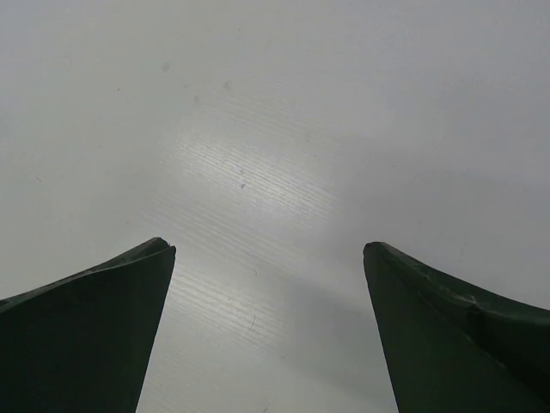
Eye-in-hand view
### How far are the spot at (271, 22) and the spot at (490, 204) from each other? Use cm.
23.9 centimetres

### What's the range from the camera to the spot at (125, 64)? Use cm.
31.6 centimetres

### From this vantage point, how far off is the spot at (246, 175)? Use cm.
29.1 centimetres

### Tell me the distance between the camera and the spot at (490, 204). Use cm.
26.1 centimetres

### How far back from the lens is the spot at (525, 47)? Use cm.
26.4 centimetres

